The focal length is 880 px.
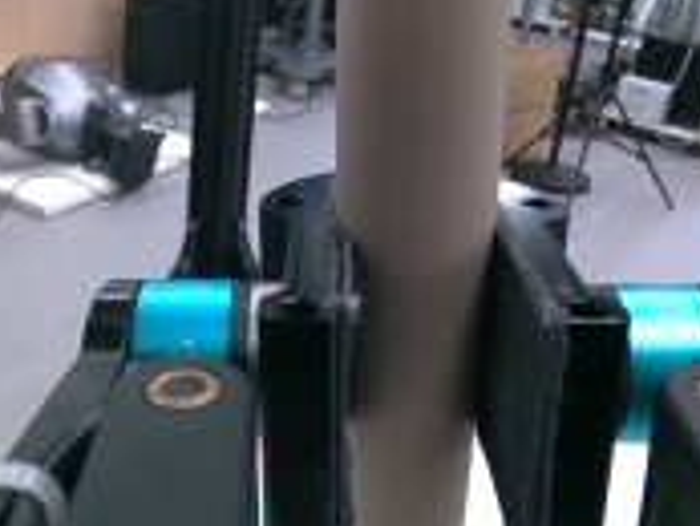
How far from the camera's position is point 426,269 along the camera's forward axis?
0.090 metres

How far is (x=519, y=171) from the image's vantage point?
3018 mm

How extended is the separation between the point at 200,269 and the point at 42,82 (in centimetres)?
118.7

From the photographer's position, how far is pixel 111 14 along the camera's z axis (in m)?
3.262

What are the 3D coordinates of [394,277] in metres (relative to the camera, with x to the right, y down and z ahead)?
(0.004, 0.001, 0.090)

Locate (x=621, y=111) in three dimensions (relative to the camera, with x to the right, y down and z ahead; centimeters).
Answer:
(107.6, -60.9, 350.8)

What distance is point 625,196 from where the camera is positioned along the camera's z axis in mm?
2964

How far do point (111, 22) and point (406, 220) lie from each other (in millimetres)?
3437

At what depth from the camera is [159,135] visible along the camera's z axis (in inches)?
99.55

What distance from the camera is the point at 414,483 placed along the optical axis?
99 mm

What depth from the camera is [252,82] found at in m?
1.477

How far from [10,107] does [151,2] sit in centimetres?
85.7

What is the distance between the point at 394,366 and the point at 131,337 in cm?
2.8

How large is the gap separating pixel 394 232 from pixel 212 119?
141.8cm

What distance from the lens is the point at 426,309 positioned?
0.301ft

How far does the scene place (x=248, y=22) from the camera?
55.20 inches

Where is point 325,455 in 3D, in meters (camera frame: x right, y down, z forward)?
(-0.002, 0.018, 0.083)
